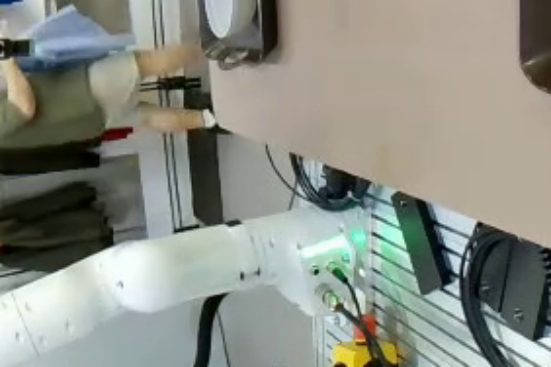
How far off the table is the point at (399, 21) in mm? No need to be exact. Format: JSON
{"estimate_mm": 0}
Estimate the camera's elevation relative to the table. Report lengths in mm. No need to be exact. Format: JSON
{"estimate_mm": 373}
